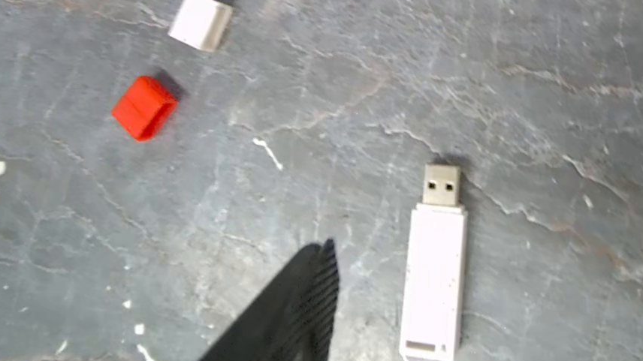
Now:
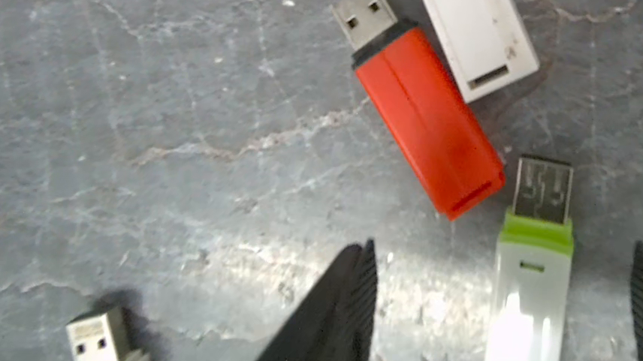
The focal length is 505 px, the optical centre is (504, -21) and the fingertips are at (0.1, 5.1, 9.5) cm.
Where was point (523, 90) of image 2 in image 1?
out of view
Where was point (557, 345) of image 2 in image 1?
out of view
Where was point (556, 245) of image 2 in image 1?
out of view
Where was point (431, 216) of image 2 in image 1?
out of view
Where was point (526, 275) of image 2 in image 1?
out of view
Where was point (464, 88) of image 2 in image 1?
out of view
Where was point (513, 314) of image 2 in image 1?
out of view
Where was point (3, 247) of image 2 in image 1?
[383, 96]
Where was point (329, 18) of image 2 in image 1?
out of view
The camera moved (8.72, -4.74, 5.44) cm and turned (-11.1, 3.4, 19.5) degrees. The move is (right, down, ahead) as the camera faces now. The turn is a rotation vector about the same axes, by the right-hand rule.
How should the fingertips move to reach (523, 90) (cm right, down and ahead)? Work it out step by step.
In image 1: out of view, so can't triangulate
Estimated depth ≈ 11.7 cm
Right of the camera ≈ 0.4 cm
Down from the camera ≈ 2.4 cm
From the fingertips = (right, down, depth) - fingertips = (0.4, 2.4, 11.7) - (0.1, 5.1, 9.5) = (0.3, -2.7, 2.2) cm
Between the fingers? no
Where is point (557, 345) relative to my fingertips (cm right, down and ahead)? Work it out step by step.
In image 1: out of view, so can't triangulate
Estimated depth ≈ 11.0 cm
Right of the camera ≈ 1.2 cm
Down from the camera ≈ 7.5 cm
From the fingertips = (right, down, depth) - fingertips = (1.2, 7.5, 11.0) - (0.1, 5.1, 9.5) = (1.1, 2.4, 1.5) cm
Between the fingers? no
